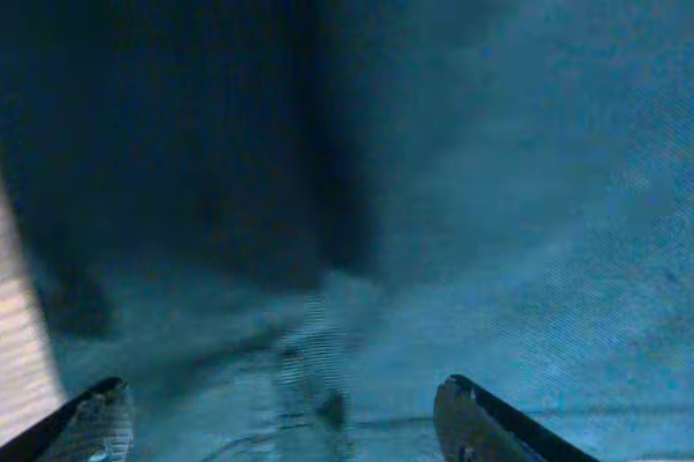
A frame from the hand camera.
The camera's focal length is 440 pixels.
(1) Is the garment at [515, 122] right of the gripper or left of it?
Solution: For the garment at [515, 122], it's right.
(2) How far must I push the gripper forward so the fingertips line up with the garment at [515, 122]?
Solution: Still 42 mm.
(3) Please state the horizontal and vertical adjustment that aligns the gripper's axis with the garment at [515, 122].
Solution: It's 59 mm to the right and 51 mm up.
